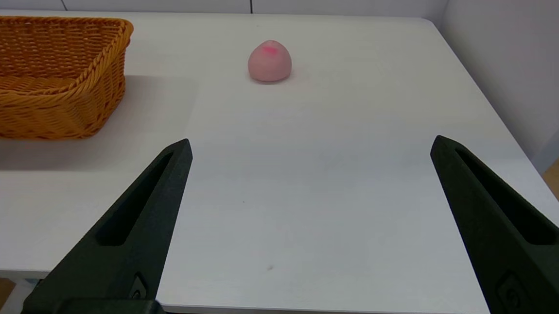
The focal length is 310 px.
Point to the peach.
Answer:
(270, 62)

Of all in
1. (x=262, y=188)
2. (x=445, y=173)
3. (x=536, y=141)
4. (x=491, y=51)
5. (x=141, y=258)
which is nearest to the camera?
(x=141, y=258)

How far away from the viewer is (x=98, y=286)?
66 mm

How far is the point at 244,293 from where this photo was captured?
24.8 cm

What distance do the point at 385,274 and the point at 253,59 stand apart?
1.111 ft

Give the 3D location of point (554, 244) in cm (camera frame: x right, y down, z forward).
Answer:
(6.9, 2.2, 7.7)

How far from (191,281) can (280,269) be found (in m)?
0.074

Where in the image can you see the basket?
(43, 76)

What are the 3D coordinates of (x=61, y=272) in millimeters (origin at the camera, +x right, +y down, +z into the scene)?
(-48, 26, 69)

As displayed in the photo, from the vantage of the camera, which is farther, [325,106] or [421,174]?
[325,106]

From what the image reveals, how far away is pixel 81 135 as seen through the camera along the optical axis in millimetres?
379

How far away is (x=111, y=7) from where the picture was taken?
0.660m

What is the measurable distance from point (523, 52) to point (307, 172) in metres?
0.342

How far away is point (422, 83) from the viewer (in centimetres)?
47.0

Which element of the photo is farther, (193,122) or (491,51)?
(491,51)

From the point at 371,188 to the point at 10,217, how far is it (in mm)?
357

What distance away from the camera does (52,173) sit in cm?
34.4

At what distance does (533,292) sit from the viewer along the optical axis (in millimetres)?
71

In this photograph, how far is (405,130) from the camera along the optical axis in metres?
0.392
